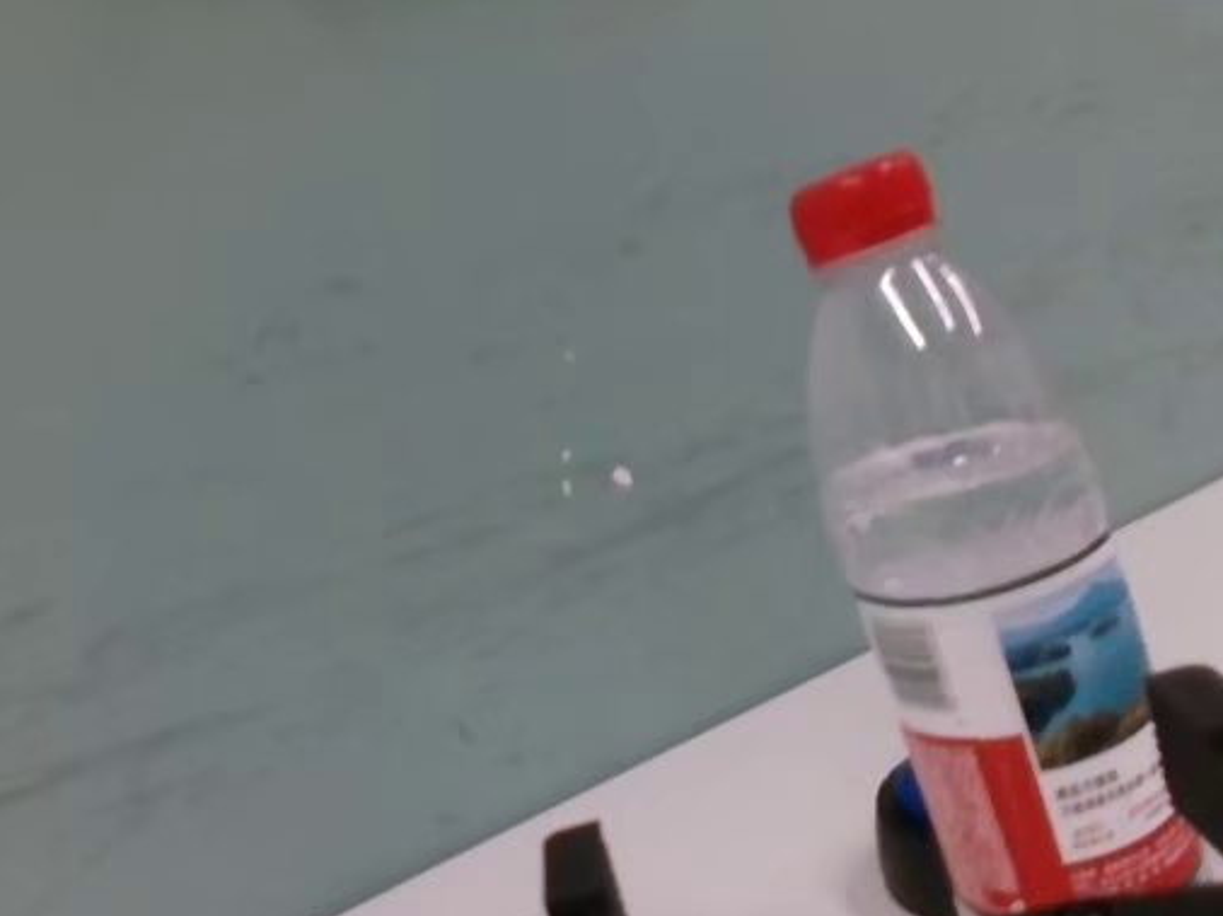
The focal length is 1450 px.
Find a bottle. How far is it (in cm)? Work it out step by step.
Position in the image: (963, 506)
Endpoints: (848, 584), (1101, 496)
Span in the image = √((1101 − 848)² + (584 − 496)²) = 268 px
True span ≈ 6.2 cm
Depth = focal length × true span / span in the image = 1450 × 6.2 / 268 = 33.5 cm
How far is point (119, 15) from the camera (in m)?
0.54
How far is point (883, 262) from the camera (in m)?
0.34
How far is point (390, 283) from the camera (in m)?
0.59
